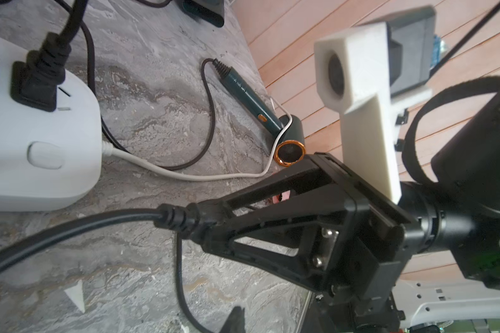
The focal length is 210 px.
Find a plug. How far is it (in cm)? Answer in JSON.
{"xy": [39, 74], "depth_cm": 12.4}
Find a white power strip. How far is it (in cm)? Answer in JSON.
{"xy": [39, 148], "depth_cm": 12.9}
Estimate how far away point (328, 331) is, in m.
0.074
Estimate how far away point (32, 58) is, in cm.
12.2
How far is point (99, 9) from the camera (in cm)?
23.1
